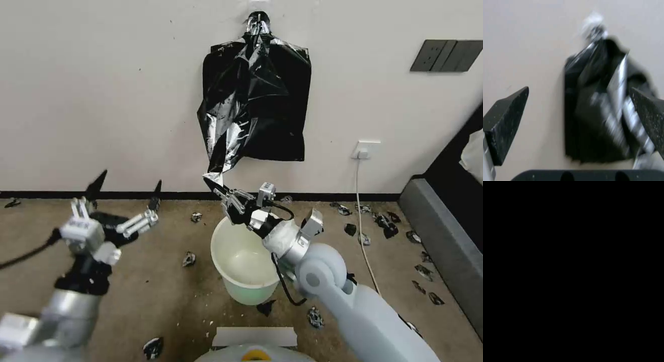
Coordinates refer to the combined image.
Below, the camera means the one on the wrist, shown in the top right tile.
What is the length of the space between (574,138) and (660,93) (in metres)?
0.488

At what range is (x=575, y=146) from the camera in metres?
0.499

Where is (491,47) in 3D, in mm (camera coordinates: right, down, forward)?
(-283, -112, 414)

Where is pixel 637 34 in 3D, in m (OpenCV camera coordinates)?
(0.291, -0.193, 0.573)

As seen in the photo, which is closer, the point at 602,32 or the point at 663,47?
the point at 602,32

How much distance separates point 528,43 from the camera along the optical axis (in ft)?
1.465

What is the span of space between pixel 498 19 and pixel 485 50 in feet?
0.302

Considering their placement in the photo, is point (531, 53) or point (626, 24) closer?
point (531, 53)

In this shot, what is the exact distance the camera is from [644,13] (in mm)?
574

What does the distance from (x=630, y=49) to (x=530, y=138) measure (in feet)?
1.713

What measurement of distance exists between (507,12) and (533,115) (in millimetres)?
293

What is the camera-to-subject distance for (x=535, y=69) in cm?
46.3

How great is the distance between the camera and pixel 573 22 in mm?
488

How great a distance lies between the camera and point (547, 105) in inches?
19.30

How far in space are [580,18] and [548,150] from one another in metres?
0.426

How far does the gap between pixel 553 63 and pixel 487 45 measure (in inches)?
9.05

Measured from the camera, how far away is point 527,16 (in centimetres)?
44.0

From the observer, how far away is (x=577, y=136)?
1.605 ft

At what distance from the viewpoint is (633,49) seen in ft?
1.893

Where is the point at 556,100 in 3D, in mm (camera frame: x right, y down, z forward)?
(-69, 31, 498)
